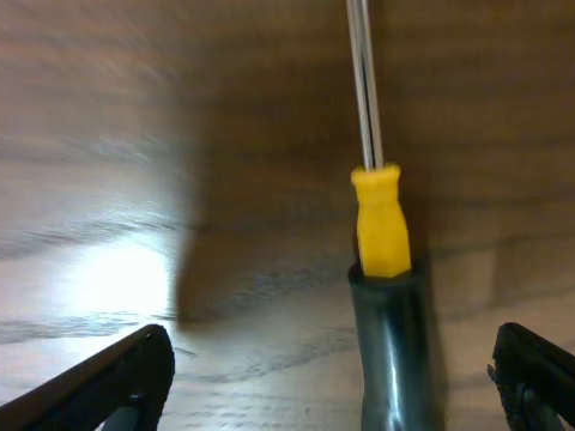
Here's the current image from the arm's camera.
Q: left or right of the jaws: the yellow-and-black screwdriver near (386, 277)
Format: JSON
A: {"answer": "right"}
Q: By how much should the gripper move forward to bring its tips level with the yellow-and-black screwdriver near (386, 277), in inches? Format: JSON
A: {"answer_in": 0.2}
